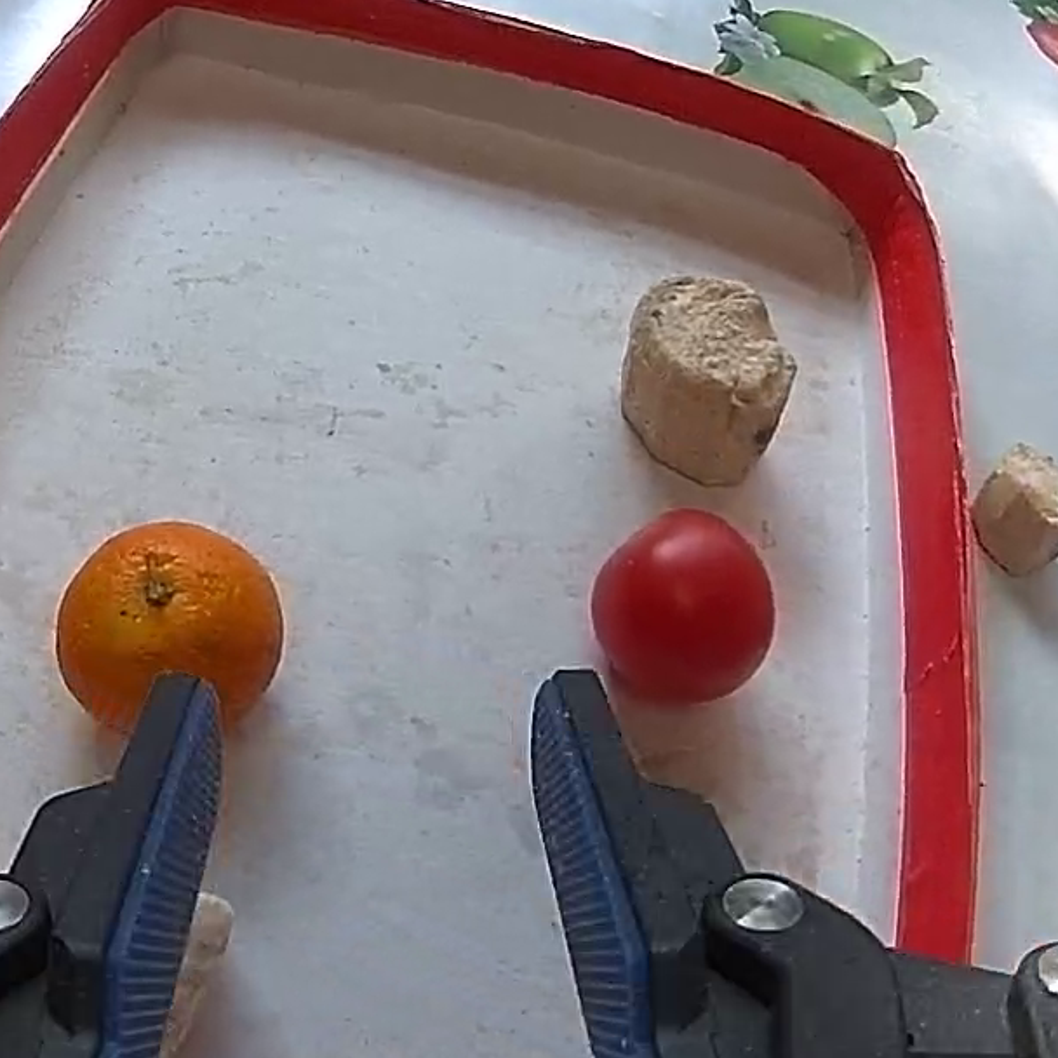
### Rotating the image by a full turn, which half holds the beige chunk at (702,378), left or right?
right

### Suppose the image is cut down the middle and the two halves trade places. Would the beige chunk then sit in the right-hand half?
no

